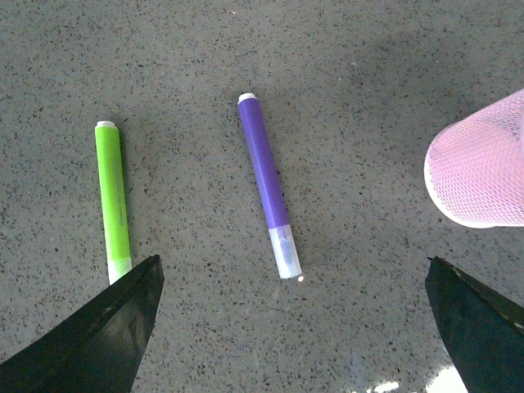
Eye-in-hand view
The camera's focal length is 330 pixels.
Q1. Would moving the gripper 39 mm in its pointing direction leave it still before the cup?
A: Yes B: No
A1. A

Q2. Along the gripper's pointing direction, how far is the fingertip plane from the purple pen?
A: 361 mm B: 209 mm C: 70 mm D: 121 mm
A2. D

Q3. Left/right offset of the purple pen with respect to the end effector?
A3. Left 6 mm

